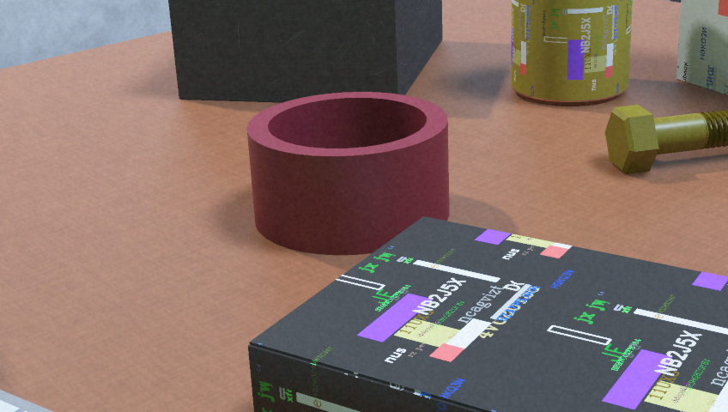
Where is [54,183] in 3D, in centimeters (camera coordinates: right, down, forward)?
(-16.8, -1.2, 62.6)

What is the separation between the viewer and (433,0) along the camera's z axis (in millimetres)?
826

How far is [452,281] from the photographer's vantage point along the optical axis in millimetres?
417

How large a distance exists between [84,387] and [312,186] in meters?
0.141

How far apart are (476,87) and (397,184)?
0.254 metres

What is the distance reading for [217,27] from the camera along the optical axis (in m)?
0.732

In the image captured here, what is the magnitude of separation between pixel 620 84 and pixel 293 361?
1.327 feet

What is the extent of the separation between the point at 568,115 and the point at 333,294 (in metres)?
0.325

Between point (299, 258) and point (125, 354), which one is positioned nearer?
point (125, 354)

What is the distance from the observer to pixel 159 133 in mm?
696

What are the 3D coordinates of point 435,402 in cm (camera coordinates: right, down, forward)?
(2.2, 5.9, 34.6)

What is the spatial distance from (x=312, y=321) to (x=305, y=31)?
0.359 meters

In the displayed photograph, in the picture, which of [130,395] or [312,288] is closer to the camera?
[130,395]

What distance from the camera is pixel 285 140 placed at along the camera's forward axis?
57.4cm

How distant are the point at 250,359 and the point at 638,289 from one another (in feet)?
0.451

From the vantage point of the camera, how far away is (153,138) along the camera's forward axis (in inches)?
27.08

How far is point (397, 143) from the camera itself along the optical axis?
1.695 feet

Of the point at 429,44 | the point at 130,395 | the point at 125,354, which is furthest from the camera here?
the point at 429,44

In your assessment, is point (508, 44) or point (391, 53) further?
point (508, 44)

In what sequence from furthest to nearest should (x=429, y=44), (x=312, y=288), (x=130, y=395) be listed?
(x=429, y=44)
(x=312, y=288)
(x=130, y=395)

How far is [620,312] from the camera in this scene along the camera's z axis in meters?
0.389

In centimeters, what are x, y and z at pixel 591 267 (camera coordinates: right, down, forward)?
(8.3, 2.3, 42.2)

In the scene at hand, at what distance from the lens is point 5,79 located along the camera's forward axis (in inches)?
32.45
